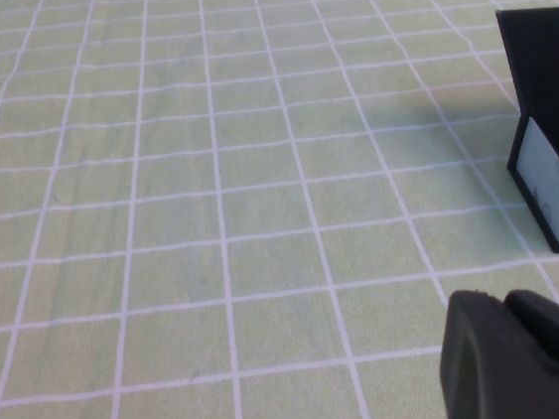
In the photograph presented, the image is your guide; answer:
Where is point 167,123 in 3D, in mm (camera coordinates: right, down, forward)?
(-79, -60, 419)

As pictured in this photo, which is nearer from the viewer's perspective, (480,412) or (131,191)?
(480,412)

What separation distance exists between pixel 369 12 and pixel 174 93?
7.68 inches

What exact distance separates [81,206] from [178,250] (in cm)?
7.4

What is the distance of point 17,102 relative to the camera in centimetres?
44.7

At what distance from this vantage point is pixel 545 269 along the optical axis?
0.306 m

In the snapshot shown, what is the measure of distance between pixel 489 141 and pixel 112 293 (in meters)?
0.246

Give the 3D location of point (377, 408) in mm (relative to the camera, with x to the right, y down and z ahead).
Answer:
(41, 84, 256)

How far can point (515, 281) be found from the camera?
0.987 ft

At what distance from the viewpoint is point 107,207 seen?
358 mm

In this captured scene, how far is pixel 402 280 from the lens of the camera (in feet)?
1.001

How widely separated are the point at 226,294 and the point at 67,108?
0.220m

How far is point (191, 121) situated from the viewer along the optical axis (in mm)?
419

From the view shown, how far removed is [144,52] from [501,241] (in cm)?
32.6

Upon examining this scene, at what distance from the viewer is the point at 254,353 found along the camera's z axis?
27.8cm

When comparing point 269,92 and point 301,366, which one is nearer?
point 301,366

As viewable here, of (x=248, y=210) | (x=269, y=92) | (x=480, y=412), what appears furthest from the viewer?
(x=269, y=92)

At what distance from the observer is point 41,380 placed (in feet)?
0.898

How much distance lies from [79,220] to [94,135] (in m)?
0.085

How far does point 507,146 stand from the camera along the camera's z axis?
37.9 centimetres

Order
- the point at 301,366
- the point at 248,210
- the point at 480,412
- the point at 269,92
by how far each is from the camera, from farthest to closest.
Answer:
the point at 269,92 → the point at 248,210 → the point at 301,366 → the point at 480,412

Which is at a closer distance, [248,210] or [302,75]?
[248,210]

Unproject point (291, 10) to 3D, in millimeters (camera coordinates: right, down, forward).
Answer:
(11, -179, 540)
